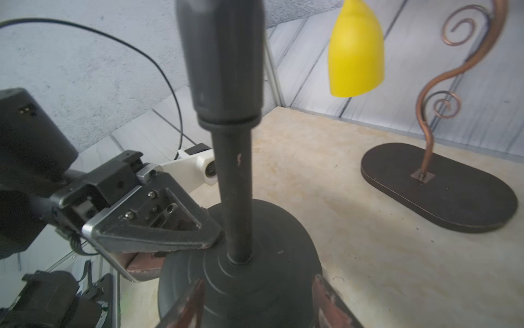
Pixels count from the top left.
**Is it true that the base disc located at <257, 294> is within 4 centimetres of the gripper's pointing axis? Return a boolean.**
true

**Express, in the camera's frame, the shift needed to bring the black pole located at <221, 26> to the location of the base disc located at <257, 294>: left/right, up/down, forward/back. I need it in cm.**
0.9 centimetres right, 10.3 centimetres down, 6.7 centimetres forward

